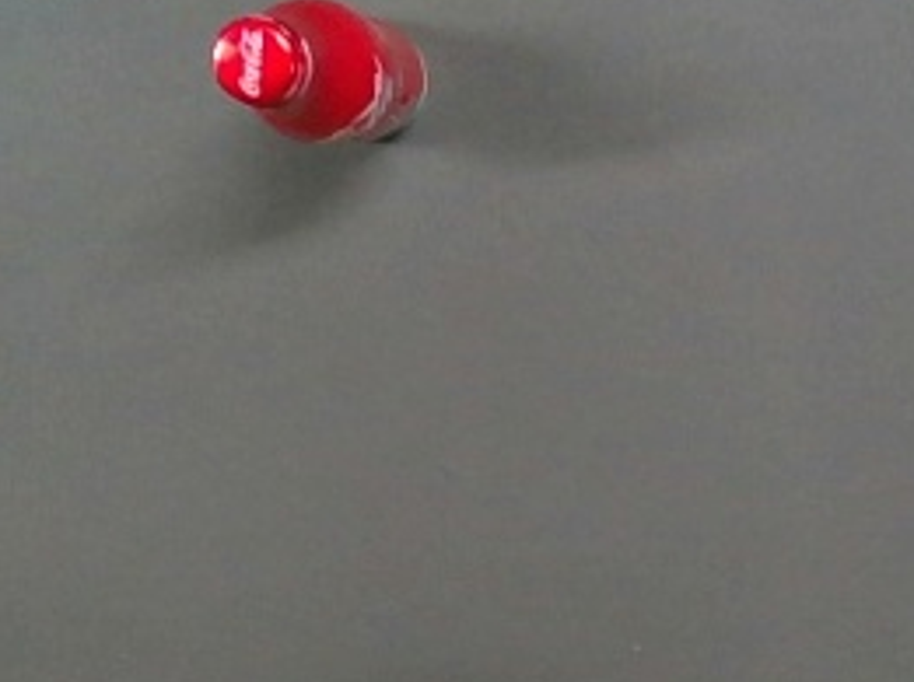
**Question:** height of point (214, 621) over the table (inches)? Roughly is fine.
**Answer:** Around 0 in.

